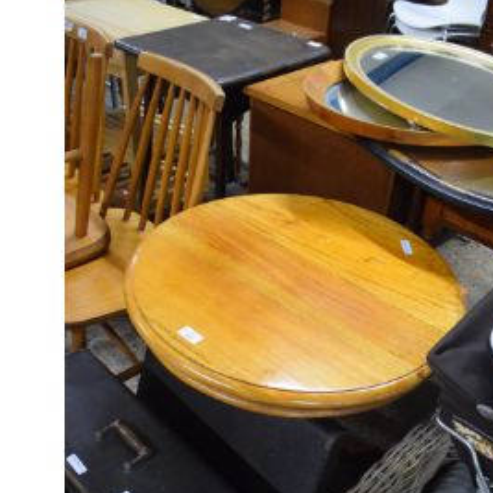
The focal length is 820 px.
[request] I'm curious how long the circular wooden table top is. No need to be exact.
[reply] 51 centimeters
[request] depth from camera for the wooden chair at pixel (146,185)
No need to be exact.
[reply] 178 centimeters
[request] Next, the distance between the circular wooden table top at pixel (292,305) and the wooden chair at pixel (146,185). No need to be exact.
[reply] 67 centimeters
